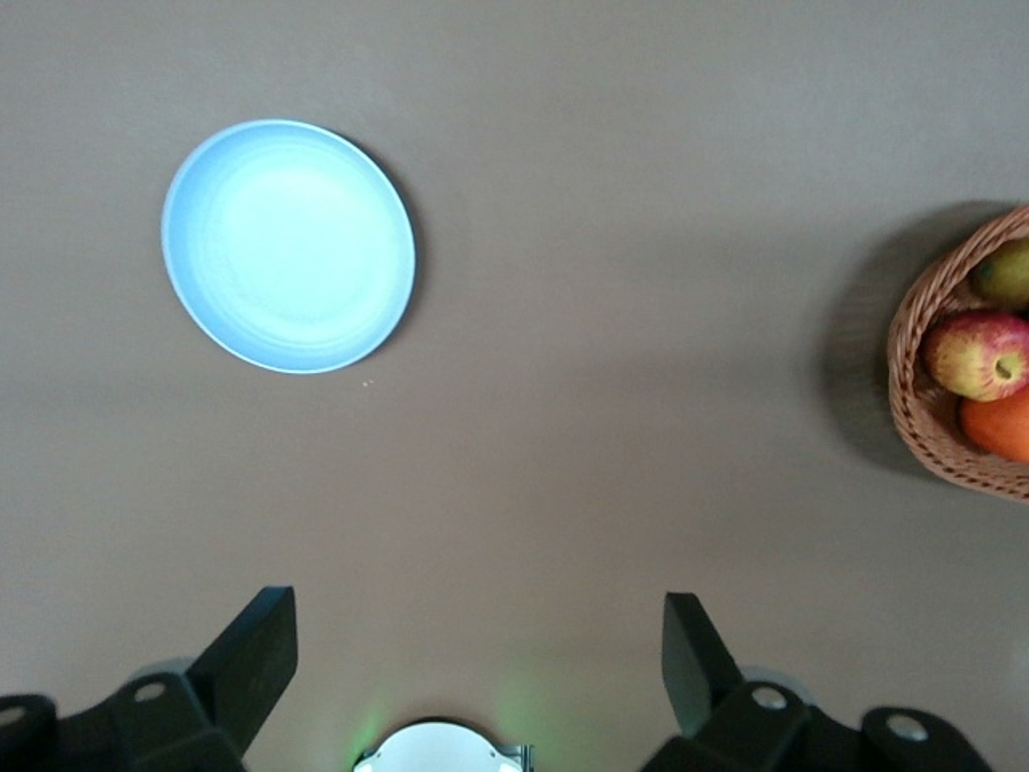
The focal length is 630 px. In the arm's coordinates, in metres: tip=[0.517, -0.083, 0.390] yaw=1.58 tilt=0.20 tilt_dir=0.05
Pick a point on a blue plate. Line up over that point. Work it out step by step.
Blue plate: pixel (286, 245)
Where the gripper would land: (503, 336)
Offset right in the image ≈ -0.175 m
Offset up in the image ≈ 0.081 m
Image right, in the arm's axes = (cos(yaw), sin(yaw)) = (cos(1.58), sin(1.58)) = (-0.009, 1.000)
Image up, in the arm's axes = (-sin(yaw), cos(yaw)) = (-1.000, -0.009)
Move = offset right × image right + offset up × image up = -0.175 × (-0.009, 1.000) + 0.081 × (-1.000, -0.009) = (-0.079, -0.176) m
Goal = tip + move = (0.517, -0.083) + (-0.079, -0.176) = (0.438, -0.259) m
Distance to move = √((-0.079)² + (-0.176)²) = 0.193 m
Already lined up (within 0.02 m)? 0.193 ≥ 0.02, so no
